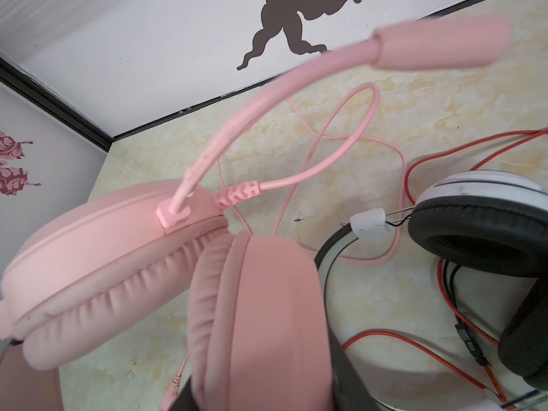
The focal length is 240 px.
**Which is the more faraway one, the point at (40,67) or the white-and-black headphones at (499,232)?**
The point at (40,67).

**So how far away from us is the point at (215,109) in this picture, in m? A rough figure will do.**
0.52 m.

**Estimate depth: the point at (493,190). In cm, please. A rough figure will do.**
17 cm.

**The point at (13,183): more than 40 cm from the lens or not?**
Yes.

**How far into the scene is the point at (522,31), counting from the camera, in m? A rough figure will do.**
0.31 m.

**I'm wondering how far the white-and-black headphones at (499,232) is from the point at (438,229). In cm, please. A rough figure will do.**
3 cm.

